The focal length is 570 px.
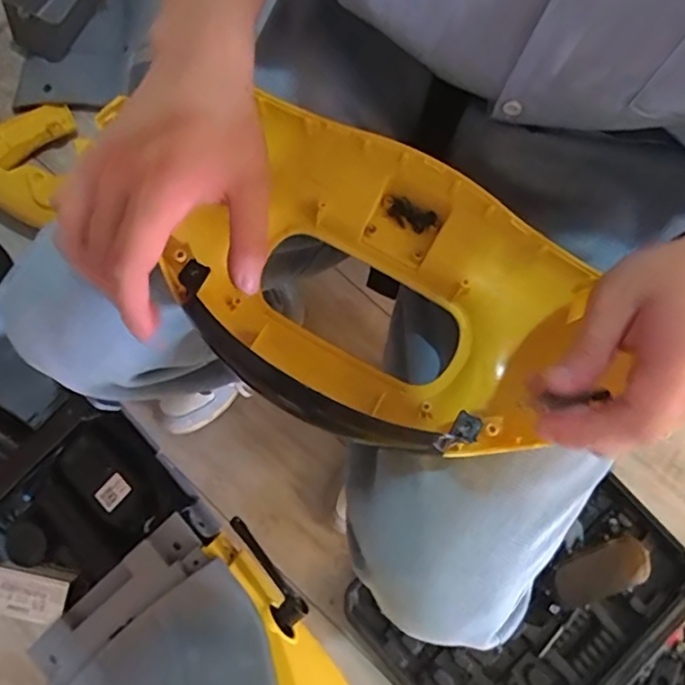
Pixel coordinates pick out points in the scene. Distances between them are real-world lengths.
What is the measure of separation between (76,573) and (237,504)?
0.829 feet

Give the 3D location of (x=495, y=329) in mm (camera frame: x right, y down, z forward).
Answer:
(102, -9, 377)

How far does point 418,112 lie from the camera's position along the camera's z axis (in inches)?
16.80

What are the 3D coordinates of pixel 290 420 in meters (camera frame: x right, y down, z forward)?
(-0.078, 0.117, 0.858)

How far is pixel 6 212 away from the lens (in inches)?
34.52

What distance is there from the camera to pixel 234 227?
31.0cm

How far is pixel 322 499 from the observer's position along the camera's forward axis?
839 mm

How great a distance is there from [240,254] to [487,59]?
20.2cm

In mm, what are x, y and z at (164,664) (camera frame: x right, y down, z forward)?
(-165, 299, 528)

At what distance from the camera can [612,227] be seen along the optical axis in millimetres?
383

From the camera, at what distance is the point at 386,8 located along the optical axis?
360 millimetres

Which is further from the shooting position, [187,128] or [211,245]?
[211,245]

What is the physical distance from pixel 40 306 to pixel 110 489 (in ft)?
1.005

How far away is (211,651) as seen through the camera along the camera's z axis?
0.511 meters

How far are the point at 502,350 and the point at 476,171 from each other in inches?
5.09

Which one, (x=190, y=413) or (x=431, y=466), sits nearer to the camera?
(x=431, y=466)

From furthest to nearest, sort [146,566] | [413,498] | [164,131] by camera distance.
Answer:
[146,566]
[413,498]
[164,131]

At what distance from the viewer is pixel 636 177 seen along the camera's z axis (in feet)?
1.285

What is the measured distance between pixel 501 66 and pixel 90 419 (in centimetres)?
50.4

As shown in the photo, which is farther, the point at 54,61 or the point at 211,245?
the point at 54,61

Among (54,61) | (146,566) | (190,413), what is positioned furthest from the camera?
(54,61)

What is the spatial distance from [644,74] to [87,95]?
92.1 cm

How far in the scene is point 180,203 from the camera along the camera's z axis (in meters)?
0.281
